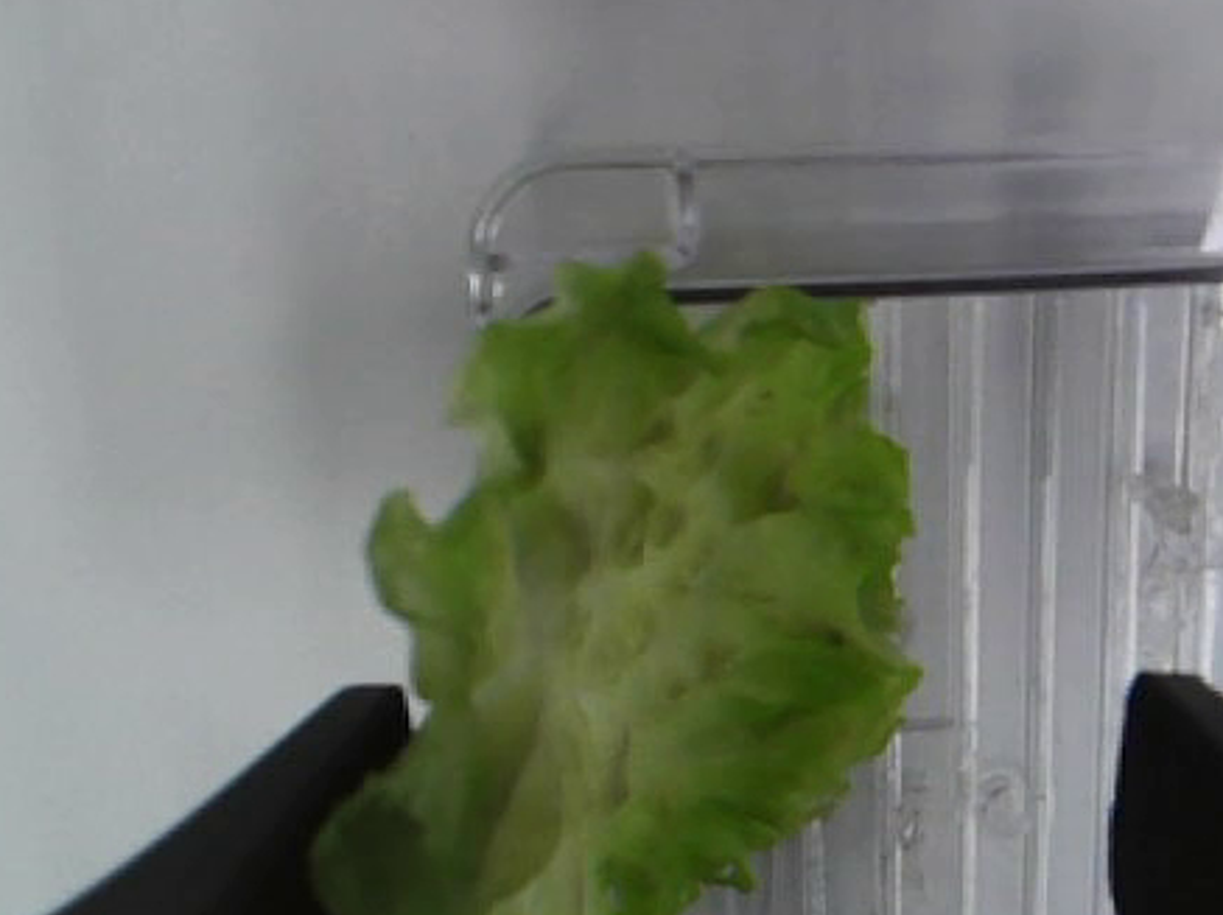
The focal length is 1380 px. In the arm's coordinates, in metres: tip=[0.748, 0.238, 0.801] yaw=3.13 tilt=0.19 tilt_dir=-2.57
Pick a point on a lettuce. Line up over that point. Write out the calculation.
Lettuce: pixel (684, 740)
Where the gripper would land: (695, 582)
Gap right in the picture ≈ 0.000 m
Gap up in the picture ≈ -0.024 m
Picture right, in the arm's axes = (cos(yaw), sin(yaw)) = (cos(3.13), sin(3.13)) = (-1.000, 0.012)
Picture up, in the arm's axes = (-sin(yaw), cos(yaw)) = (-0.012, -1.000)
Move = gap right × picture right + gap up × picture up = 0.000 × (-1.000, 0.012) + (-0.024) × (-0.012, -1.000) = (0.000, 0.024) m
Target = tip + move = (0.748, 0.238) + (0.000, 0.024) = (0.748, 0.262) m
Length of the move = √(0.000² + 0.024²) = 0.024 m
Lined up before the move (within 0.02 m)? 0.024 ≥ 0.02, so no
